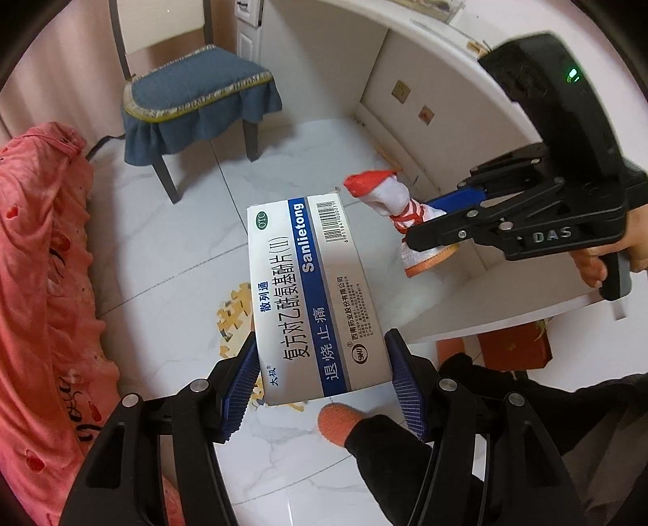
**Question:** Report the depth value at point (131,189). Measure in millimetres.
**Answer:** 768 millimetres.

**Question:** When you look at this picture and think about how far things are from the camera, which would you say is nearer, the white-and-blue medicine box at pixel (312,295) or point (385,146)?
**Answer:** The white-and-blue medicine box at pixel (312,295).

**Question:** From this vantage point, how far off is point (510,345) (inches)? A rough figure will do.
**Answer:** 27 inches.

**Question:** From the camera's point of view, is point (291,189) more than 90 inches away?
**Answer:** No.

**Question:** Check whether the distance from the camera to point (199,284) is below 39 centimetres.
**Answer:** No.

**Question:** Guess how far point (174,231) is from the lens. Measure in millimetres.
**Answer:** 756 millimetres.

